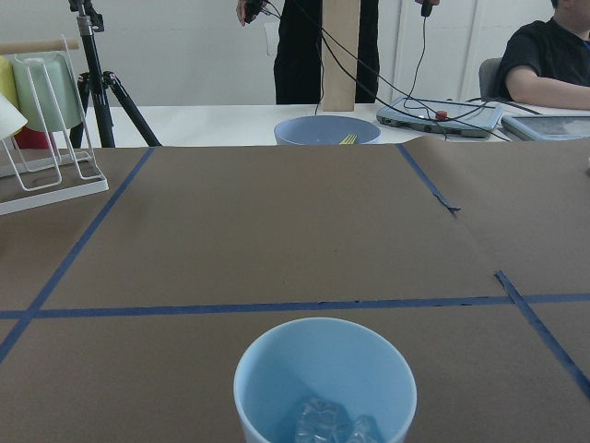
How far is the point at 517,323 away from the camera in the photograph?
334 millimetres

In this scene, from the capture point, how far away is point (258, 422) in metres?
0.204

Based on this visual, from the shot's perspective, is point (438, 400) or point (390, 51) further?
point (390, 51)

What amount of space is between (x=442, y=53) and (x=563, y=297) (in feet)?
7.943

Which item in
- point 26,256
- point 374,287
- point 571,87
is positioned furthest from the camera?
point 571,87

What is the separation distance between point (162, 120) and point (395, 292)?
0.985 meters

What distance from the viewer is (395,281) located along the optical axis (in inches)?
15.02

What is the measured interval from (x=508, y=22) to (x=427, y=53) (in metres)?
0.472

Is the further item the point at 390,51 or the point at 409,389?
the point at 390,51

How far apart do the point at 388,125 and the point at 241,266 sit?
83.3 centimetres

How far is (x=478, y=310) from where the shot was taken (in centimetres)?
34.9

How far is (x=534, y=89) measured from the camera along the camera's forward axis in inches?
51.72

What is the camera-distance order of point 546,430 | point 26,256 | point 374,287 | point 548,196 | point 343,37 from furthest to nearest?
point 343,37, point 548,196, point 26,256, point 374,287, point 546,430

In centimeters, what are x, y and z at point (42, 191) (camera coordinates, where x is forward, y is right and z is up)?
(52.5, -31.0, 4.0)

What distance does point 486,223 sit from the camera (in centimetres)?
47.2

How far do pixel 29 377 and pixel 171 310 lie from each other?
10.5 centimetres

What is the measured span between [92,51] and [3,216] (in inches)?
16.27

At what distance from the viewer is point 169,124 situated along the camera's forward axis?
3.770 feet

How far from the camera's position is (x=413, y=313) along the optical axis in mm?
345

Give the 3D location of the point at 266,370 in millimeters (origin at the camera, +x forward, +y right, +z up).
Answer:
(208, -14, -71)

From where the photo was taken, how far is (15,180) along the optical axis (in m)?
0.558

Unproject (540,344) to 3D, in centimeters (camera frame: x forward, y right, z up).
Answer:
(31.5, 18.1, -8.9)

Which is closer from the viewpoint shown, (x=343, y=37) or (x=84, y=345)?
(x=84, y=345)
